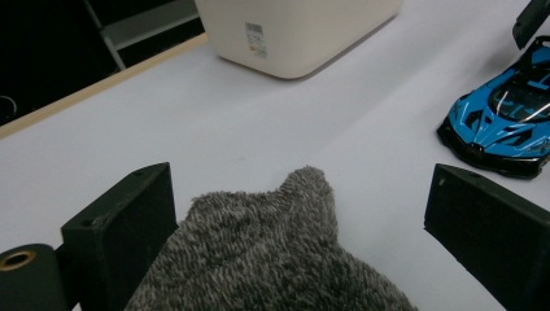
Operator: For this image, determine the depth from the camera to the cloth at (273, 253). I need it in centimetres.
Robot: It's 13.5 cm away.
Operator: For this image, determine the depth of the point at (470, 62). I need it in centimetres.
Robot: It's 28.7 cm away.
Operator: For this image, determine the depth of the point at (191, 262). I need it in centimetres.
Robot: It's 14.8 cm away.
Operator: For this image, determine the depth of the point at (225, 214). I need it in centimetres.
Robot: It's 16.3 cm away.
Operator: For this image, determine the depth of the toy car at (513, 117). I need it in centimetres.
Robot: It's 19.7 cm away.
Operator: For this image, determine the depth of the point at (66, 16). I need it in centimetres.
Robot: It's 130.7 cm away.
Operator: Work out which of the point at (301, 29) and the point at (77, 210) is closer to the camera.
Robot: Looks like the point at (77, 210).
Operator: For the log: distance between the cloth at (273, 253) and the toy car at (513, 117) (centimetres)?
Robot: Approximately 19.4 cm.
